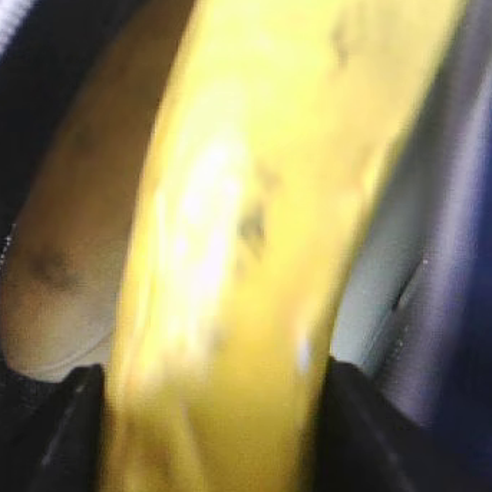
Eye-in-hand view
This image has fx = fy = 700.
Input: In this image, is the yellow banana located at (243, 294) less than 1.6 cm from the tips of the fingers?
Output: No.
